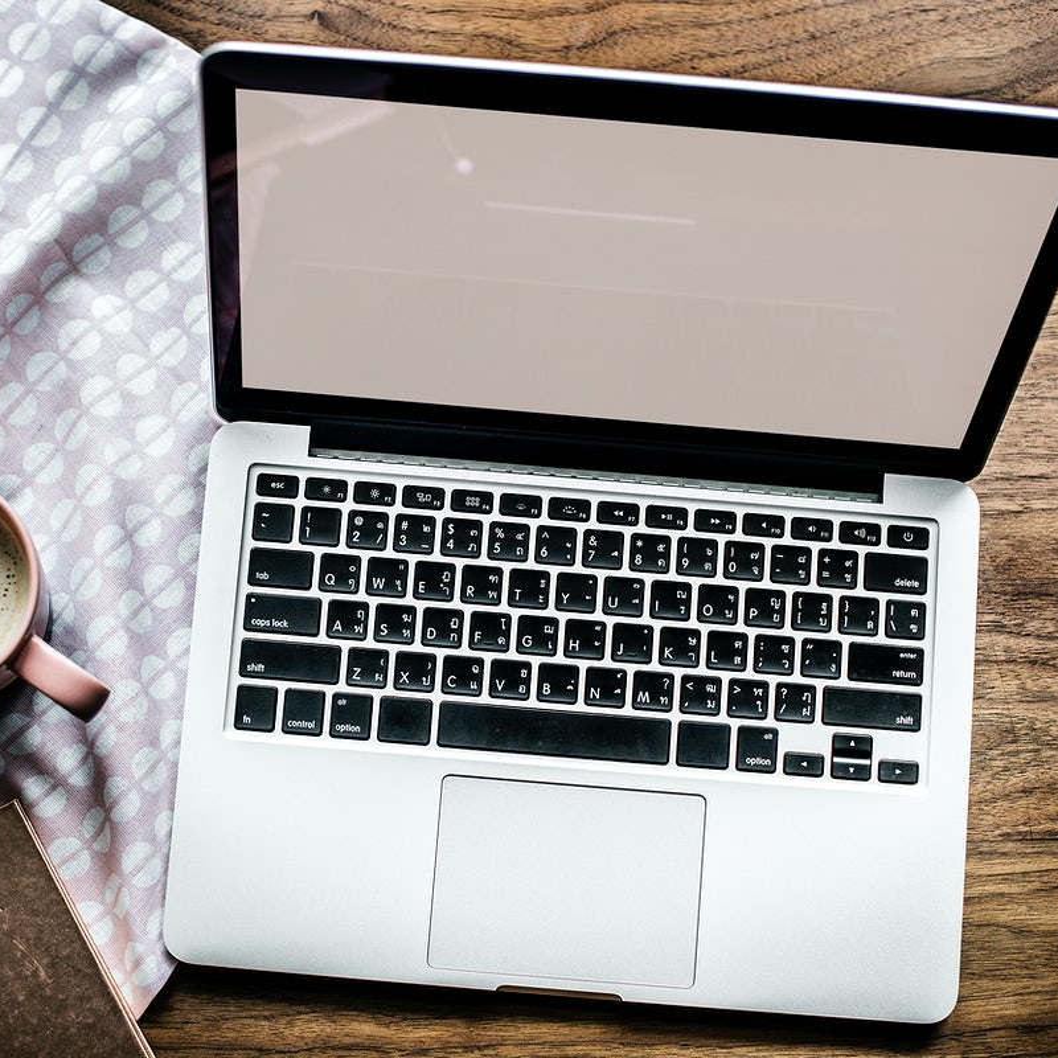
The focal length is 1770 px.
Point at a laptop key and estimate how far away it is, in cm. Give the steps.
Position in the image: (554, 733)
Endpoints: (439, 724), (667, 741)
Apparent span = √((667 - 439)² + (741 - 724)²) = 229 px
Physical span ≈ 9.0 cm
Distance = focal length × physical span / apparent span = 1770 × 9.0 / 229 = 69.6 cm
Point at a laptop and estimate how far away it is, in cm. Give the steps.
Position in the image: (601, 523)
Endpoints: (505, 983), (688, 78)
Apparent span = √((688 - 505)² + (983 - 78)²) = 923 px
Physical span ≈ 36.1 cm
Distance = focal length × physical span / apparent span = 1770 × 36.1 / 923 = 69.2 cm
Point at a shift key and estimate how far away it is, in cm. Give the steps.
Position in the image: (872, 709)
Endpoints: (824, 705), (921, 714)
Apparent span = √((921 - 824)² + (714 - 705)²) = 97 px
Physical span ≈ 3.8 cm
Distance = focal length × physical span / apparent span = 1770 × 3.8 / 97 = 69.3 cm
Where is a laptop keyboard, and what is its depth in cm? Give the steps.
Position in the image: (583, 628)
Endpoints: (241, 599), (926, 657)
Apparent span = √((926 - 241)² + (657 - 599)²) = 687 px
Physical span ≈ 27.1 cm
Distance = focal length × physical span / apparent span = 1770 × 27.1 / 687 = 69.8 cm
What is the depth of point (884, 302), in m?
0.650
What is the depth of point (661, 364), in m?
0.675
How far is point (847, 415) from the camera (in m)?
0.681
